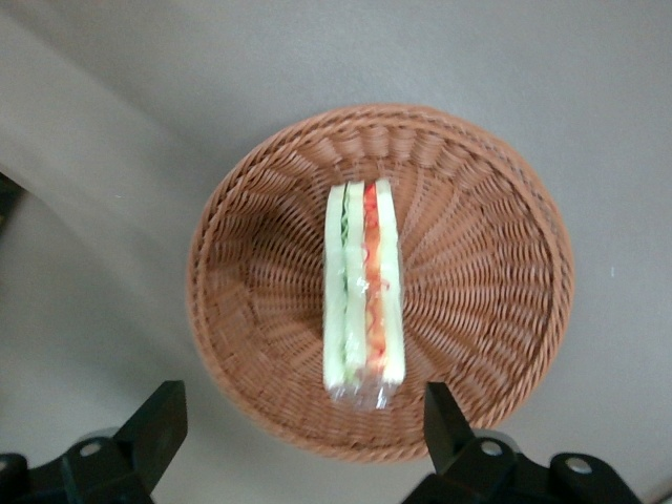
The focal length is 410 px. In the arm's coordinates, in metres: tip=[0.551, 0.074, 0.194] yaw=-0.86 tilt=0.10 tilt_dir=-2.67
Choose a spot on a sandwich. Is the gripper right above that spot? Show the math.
Sandwich: at (362, 294)
Spot straight below the gripper: (323, 292)
Gap right in the image ≈ 0.025 m
Gap up in the image ≈ 0.000 m
Image right, in the arm's axes = (cos(yaw), sin(yaw)) = (cos(-0.86), sin(-0.86)) = (0.652, -0.758)
Image up, in the arm's axes = (-sin(yaw), cos(yaw)) = (0.758, 0.652)
Move = gap right × image right + gap up × image up = 0.025 × (0.652, -0.758) + 0.000 × (0.758, 0.652) = (0.016, -0.019) m
Goal = tip + move = (0.551, 0.074) + (0.016, -0.019) = (0.567, 0.055) m
Distance to move = √(0.016² + (-0.019)²) = 0.025 m
Lined up (within 0.02 m)? 0.025 ≥ 0.02, so no
